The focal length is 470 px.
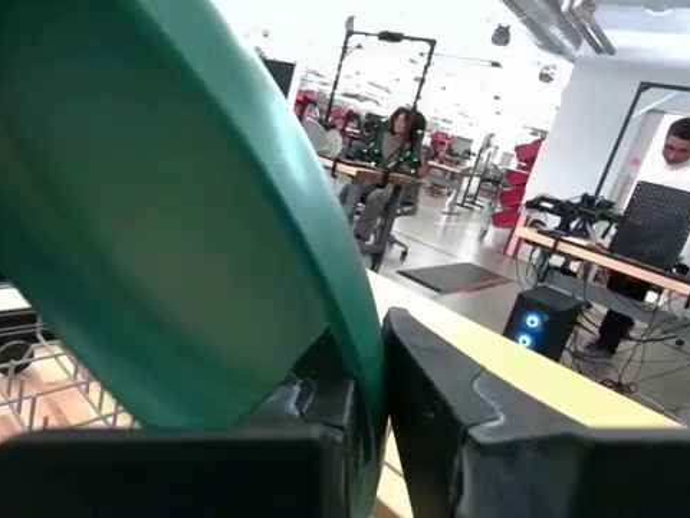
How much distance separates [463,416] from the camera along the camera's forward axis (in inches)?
2.45

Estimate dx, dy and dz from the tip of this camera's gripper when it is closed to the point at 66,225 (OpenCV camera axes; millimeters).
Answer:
(-126, -33, 87)

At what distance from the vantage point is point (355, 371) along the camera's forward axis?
0.252 feet

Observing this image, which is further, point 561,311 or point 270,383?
point 561,311

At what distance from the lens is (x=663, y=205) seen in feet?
8.250

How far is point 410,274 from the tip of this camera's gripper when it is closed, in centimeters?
388.3

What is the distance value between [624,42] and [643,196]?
343.5 cm

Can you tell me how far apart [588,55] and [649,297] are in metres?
3.480

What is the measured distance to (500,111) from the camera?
18.200ft

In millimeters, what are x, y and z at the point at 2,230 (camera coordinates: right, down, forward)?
(-157, -13, 203)

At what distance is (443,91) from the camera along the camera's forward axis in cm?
561.1

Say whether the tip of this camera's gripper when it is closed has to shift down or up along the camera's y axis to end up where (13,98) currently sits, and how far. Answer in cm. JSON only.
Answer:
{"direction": "up", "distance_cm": 8.0}

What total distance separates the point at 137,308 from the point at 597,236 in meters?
3.281

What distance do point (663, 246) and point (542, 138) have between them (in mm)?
3340

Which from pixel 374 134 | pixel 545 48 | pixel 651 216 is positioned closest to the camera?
pixel 651 216

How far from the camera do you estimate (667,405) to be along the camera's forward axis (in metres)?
2.785

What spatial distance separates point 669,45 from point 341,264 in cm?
618.4

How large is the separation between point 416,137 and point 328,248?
373.6 centimetres

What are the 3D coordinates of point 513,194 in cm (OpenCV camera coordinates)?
(196.8, -74.9, 557.0)

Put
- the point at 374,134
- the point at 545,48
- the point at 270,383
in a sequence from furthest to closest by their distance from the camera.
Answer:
the point at 545,48
the point at 374,134
the point at 270,383

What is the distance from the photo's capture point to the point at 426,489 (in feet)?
0.246

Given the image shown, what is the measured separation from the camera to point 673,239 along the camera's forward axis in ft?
8.195

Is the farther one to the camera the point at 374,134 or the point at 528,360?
the point at 374,134

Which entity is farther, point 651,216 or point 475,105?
point 475,105

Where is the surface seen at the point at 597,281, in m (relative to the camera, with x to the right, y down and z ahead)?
(1.573, 0.140, 2.995)

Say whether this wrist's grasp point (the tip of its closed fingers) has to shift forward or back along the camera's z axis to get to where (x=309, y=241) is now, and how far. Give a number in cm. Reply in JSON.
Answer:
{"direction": "back", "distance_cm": 3.9}

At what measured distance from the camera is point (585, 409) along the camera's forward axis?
924 mm
